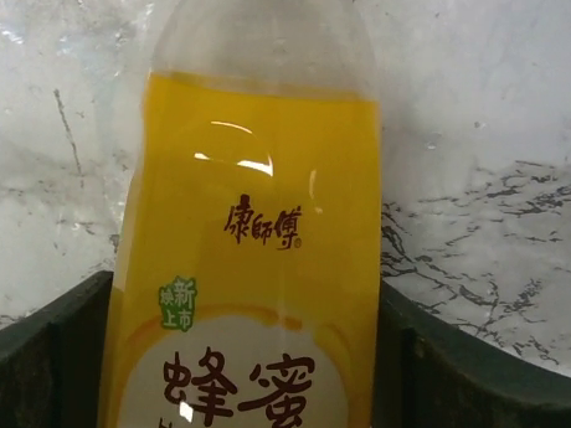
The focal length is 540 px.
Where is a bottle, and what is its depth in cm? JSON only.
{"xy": [236, 383], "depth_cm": 10.1}
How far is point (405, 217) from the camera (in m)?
0.14
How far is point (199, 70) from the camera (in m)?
0.11
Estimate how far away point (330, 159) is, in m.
0.11
